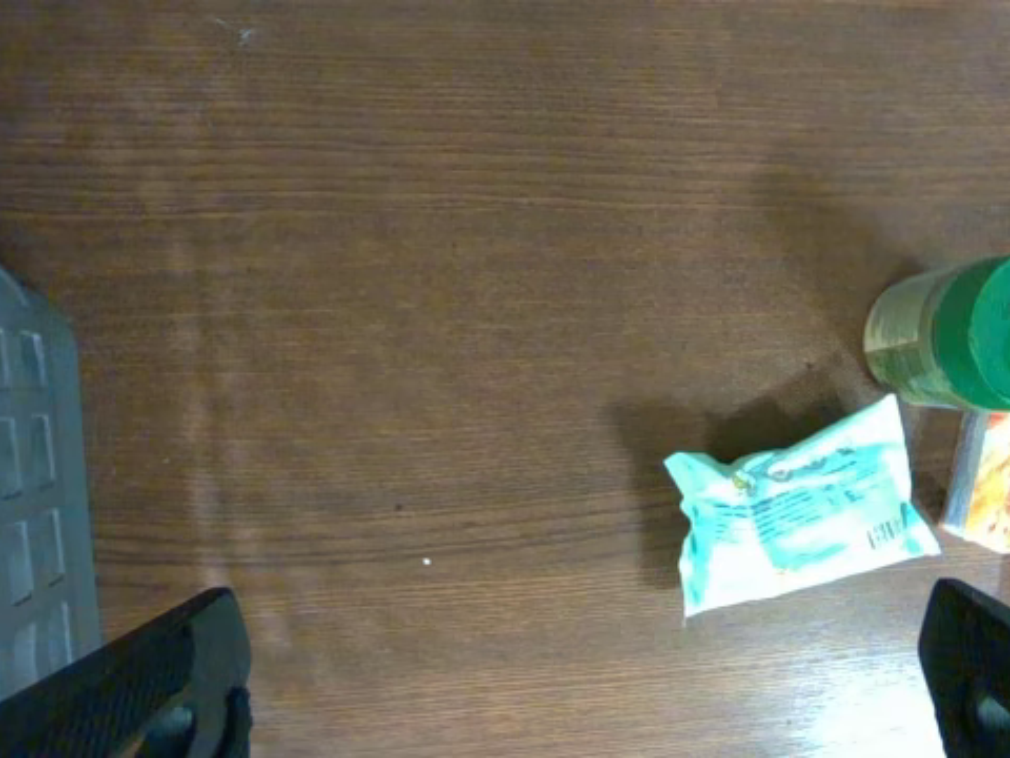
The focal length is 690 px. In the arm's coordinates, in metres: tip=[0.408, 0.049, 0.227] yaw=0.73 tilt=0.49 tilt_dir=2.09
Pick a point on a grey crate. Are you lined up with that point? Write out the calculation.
Grey crate: pixel (5, 575)
Spot straight below the gripper: (530, 460)
Gap right in the picture ~ -0.182 m
Gap up in the picture ~ -0.032 m
Picture right, in the arm's axes = (cos(yaw), sin(yaw)) = (cos(0.73), sin(0.73)) = (0.745, 0.667)
Picture up, in the arm's axes = (-sin(yaw), cos(yaw)) = (-0.667, 0.745)
Move = gap right * picture right + gap up * picture up = -0.182 * (0.745, 0.667) + (-0.032) * (-0.667, 0.745) = (-0.114, -0.145) m
Target = tip + move = (0.408, 0.049) + (-0.114, -0.145) = (0.294, -0.096) m
Length of the move = sqrt((-0.114)**2 + (-0.145)**2) = 0.184 m
Lined up (within 0.02 m)? 0.184 >= 0.02, so no
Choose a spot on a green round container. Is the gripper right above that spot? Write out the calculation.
Green round container: pixel (992, 329)
Spot straight below the gripper: (530, 460)
Gap right in the picture ~ 0.179 m
Gap up in the picture ~ 0.060 m
Picture right, in the arm's axes = (cos(yaw), sin(yaw)) = (cos(0.73), sin(0.73)) = (0.745, 0.667)
Picture up, in the arm's axes = (-sin(yaw), cos(yaw)) = (-0.667, 0.745)
Move = gap right * picture right + gap up * picture up = 0.179 * (0.745, 0.667) + 0.060 * (-0.667, 0.745) = (0.093, 0.164) m
Target = tip + move = (0.408, 0.049) + (0.093, 0.164) = (0.501, 0.213) m
Length of the move = sqrt(0.093**2 + 0.164**2) = 0.189 m
Lined up (within 0.02 m)? 0.189 >= 0.02, so no
